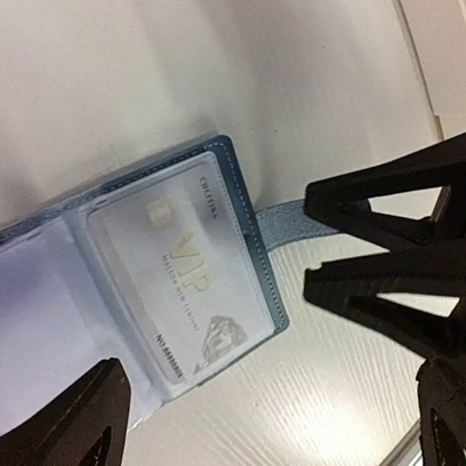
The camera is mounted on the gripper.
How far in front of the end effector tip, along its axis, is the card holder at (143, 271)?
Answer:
5.9 cm
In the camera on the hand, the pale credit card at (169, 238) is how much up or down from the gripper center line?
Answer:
0.4 cm up
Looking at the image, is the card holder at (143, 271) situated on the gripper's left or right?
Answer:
Left
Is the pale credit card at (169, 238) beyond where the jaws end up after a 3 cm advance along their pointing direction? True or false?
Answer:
True
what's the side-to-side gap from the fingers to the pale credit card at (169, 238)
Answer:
4.1 cm to the left
